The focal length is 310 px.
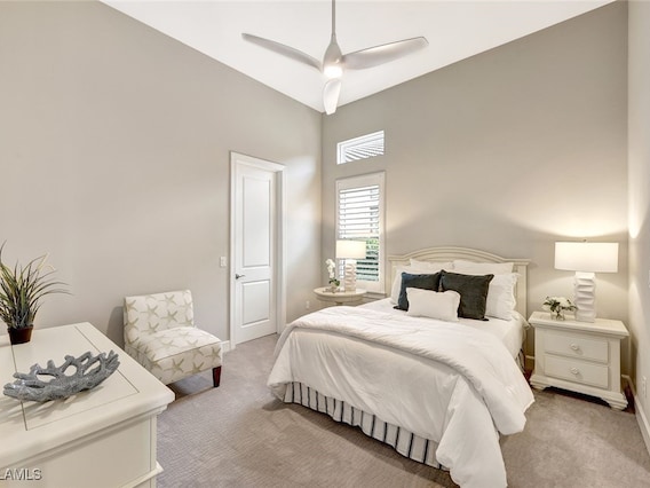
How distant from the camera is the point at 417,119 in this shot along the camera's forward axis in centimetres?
416

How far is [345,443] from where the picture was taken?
212 centimetres

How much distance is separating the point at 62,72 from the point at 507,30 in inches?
167

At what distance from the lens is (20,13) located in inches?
98.9

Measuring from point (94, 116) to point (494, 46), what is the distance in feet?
13.8

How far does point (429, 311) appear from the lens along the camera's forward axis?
9.31 feet

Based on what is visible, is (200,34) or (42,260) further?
(200,34)

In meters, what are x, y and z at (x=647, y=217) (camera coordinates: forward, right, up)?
(2.15, 2.24, 0.19)

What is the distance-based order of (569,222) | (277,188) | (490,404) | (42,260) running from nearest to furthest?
(490,404) → (42,260) → (569,222) → (277,188)

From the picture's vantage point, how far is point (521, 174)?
3363mm

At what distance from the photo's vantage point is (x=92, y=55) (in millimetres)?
2877

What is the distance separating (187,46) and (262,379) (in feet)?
12.2

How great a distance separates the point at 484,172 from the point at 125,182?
3.85 m

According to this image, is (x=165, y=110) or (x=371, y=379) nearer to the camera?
(x=371, y=379)

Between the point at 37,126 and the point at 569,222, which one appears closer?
the point at 37,126

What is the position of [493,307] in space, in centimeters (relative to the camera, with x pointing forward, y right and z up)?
(297, 162, -61)

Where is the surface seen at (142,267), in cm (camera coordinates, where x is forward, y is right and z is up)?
(319, -185, -24)

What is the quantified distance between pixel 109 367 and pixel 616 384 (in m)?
3.48

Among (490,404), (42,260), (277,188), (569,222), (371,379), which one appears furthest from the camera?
(277,188)

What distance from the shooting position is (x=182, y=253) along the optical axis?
3.52m

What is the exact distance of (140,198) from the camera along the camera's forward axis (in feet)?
10.5

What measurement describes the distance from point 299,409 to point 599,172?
349 centimetres

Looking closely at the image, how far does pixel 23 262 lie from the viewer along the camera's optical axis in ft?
8.30
